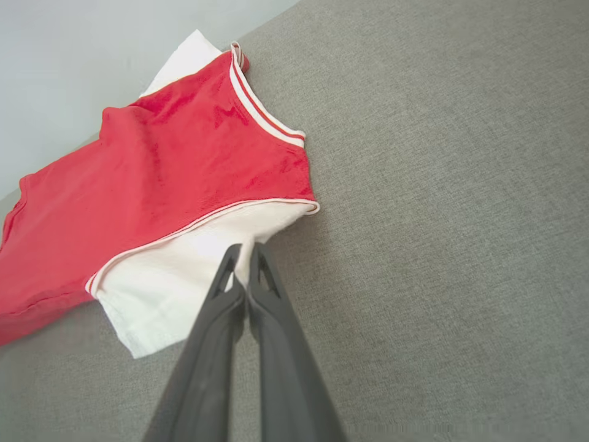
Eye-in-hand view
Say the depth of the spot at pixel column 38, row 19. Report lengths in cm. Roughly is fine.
44
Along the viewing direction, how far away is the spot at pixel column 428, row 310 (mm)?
183
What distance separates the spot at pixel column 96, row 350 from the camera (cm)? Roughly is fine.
24
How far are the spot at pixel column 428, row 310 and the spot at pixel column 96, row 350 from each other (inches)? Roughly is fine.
11
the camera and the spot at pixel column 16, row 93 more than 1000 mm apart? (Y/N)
N.
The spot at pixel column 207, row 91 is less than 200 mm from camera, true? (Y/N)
N.
